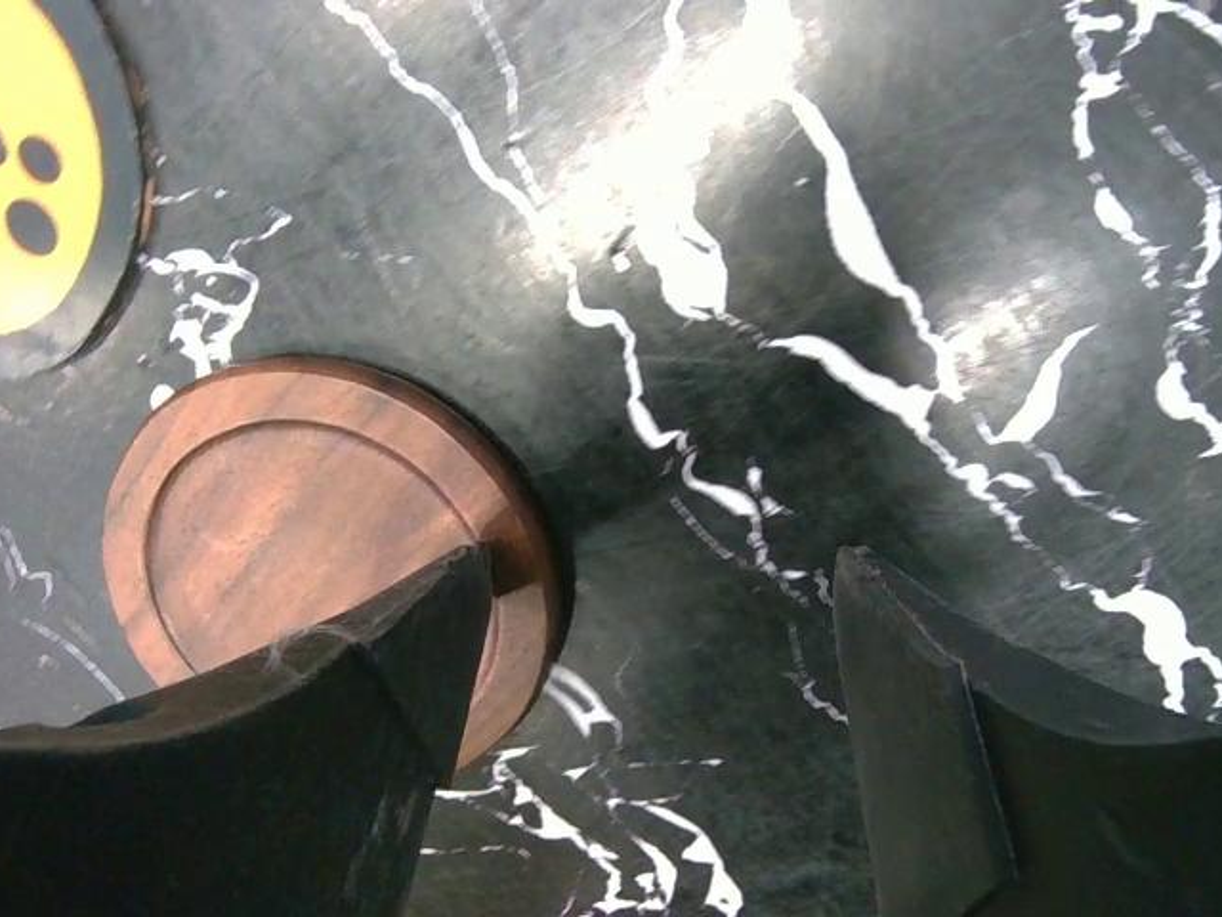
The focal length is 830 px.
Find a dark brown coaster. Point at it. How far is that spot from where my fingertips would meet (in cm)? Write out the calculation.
Where the fingertips would meet: pixel (656, 565), depth ≈ 14.9 cm
Dark brown coaster: pixel (300, 526), depth ≈ 15.4 cm
Ahead = object depth − fingertip depth = 15.4 − 14.9 = 0.5 cm
Right of the fingertips ≈ -6.7 cm
Down from the fingertips ≈ -0.7 cm
Straight-line distance = √(ahead² + right² + down²) = √(0.5² + (-6.7)² + (-0.7)²) = 6.8 cm
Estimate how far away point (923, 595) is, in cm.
11.7
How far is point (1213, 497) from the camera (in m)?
0.14
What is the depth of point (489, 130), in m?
0.13
